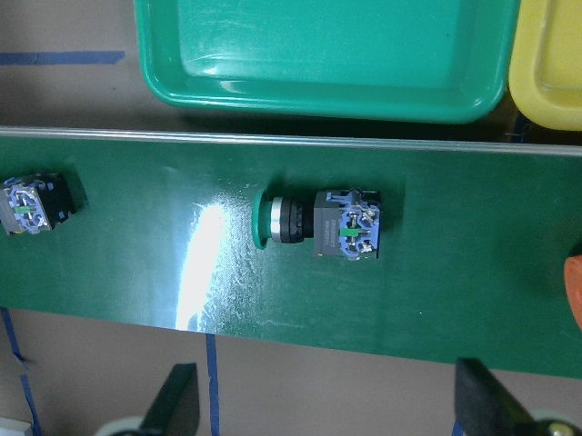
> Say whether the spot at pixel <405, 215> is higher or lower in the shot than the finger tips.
higher
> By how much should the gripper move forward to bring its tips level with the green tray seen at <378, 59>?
around 15.3 cm
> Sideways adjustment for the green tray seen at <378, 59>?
4.8 cm to the right
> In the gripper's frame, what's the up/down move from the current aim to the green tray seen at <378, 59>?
15.3 cm up
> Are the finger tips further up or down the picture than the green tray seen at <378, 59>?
down
